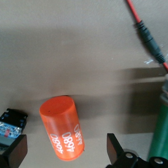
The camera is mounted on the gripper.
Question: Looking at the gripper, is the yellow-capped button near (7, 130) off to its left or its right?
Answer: Left.

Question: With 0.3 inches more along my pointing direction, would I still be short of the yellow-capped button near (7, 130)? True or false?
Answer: True.

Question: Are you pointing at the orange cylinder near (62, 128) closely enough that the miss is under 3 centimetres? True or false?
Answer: True.

